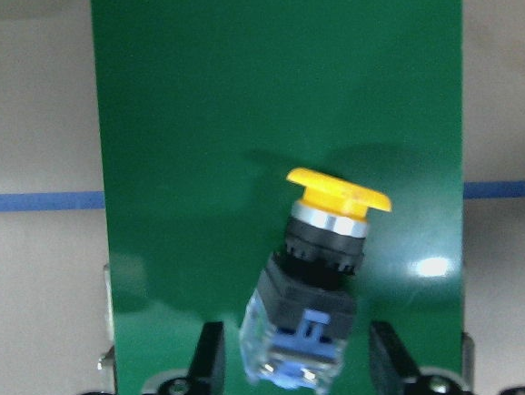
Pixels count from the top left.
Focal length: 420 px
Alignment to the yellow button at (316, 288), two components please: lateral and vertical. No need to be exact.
1 cm right, 2 cm up
